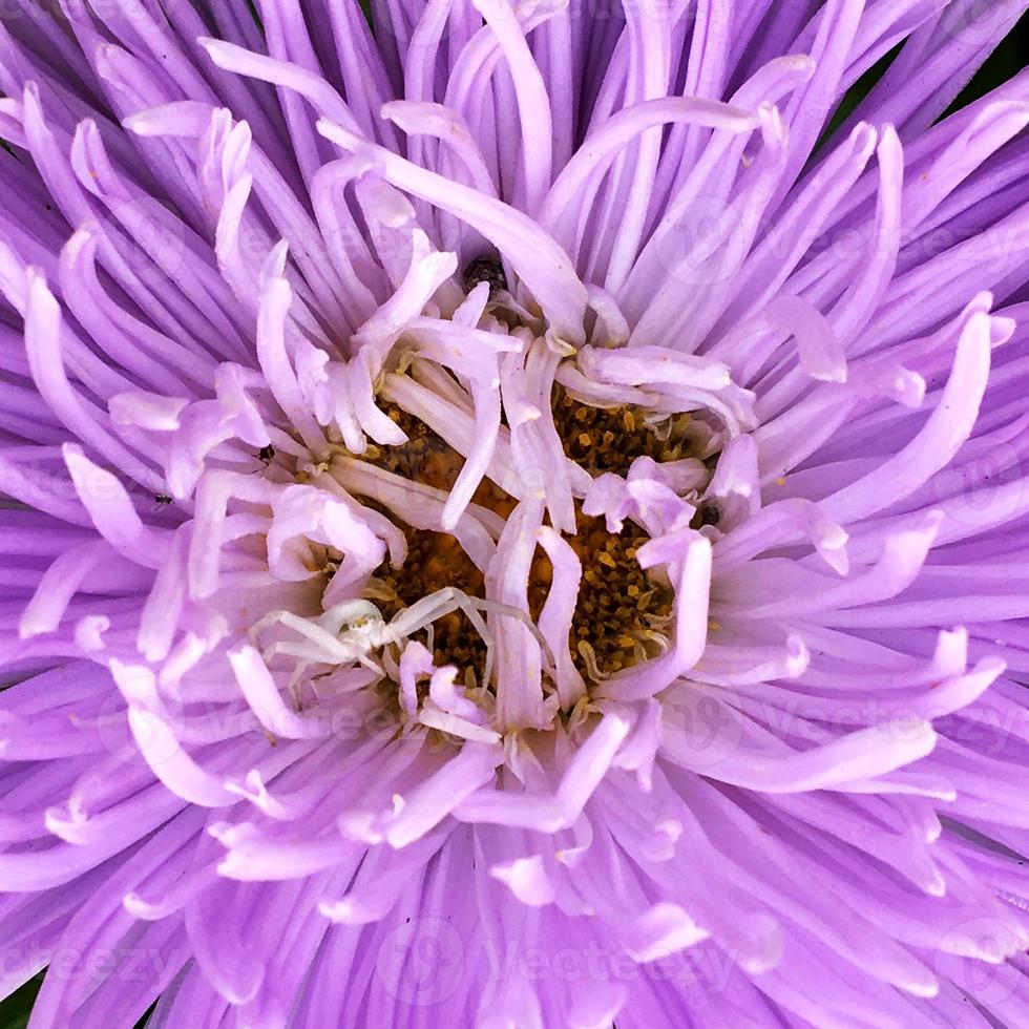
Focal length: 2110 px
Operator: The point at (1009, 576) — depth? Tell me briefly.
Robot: Estimated at 13.6 centimetres.
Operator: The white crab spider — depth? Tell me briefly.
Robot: Approximately 14.2 centimetres.
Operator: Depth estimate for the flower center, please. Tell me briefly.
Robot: Approximately 15.0 centimetres.
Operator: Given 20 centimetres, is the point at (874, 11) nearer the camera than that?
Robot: Yep
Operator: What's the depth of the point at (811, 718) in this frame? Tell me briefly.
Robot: 14.2 centimetres or so.
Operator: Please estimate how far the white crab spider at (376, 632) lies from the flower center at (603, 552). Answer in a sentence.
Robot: I'd say 1.8 centimetres.
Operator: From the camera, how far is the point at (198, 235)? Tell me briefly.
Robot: Looks like 14.5 centimetres.
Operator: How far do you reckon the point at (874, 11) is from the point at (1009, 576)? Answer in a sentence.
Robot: I get 3.8 centimetres.
